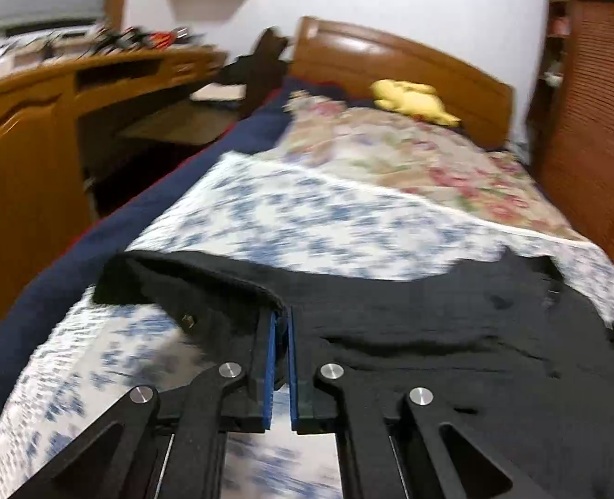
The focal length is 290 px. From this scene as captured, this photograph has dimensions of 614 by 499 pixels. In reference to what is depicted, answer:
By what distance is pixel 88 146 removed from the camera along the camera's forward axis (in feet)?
2.345

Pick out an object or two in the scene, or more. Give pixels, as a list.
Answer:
- slatted wardrobe (606,127)

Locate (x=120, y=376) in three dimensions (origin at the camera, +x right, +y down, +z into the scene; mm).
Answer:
(-149, 105, 182)

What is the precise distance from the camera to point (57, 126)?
481 millimetres

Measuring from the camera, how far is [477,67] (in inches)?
50.62

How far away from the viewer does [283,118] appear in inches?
35.68

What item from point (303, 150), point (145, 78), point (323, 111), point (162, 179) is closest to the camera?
point (162, 179)

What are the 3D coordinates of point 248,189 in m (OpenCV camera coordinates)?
(-0.096, -0.101, 0.469)

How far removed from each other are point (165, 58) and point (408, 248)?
1.146m

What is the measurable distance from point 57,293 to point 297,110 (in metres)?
1.053

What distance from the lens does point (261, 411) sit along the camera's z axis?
0.064m

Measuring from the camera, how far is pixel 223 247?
341 millimetres

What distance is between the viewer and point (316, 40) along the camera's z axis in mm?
1284

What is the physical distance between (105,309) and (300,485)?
227 mm

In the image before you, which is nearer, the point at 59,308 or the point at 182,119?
the point at 59,308

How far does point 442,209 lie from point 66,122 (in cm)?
96.4

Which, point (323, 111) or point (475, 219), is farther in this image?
point (323, 111)

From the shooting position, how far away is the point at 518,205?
78.3 centimetres
